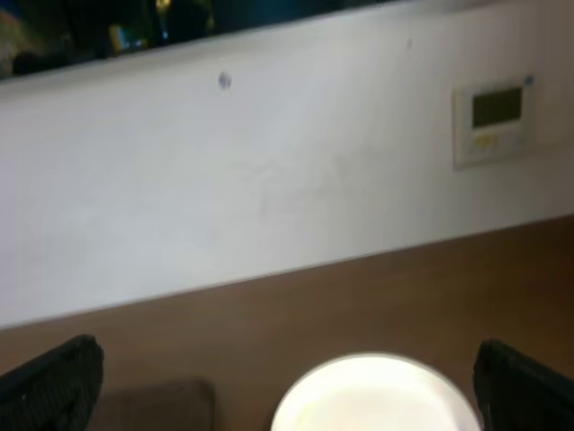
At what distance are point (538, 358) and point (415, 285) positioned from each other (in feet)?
0.620

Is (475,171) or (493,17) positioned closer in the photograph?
(493,17)

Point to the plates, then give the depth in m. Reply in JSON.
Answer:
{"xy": [379, 393], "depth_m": 0.412}

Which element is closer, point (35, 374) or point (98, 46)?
point (35, 374)

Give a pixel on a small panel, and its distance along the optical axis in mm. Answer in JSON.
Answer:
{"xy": [493, 120], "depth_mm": 611}

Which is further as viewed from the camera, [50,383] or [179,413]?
[179,413]

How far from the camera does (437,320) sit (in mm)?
510

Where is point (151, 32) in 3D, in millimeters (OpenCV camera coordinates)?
(-188, -253, 533)

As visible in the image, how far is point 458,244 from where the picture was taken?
66.8 centimetres

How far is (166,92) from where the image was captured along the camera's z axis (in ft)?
1.846

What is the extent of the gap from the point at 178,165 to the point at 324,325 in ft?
1.068

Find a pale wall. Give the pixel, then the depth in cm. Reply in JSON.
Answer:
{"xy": [267, 180], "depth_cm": 62.6}

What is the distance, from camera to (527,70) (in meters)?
0.588

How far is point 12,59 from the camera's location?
0.531 metres

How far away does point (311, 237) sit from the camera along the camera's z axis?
2.199 ft

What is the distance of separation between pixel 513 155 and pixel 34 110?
0.748m

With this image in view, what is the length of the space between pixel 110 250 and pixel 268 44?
16.41 inches

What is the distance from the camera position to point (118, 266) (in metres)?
0.661

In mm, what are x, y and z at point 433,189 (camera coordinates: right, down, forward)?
(247, -43, 654)

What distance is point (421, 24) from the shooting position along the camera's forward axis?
555mm
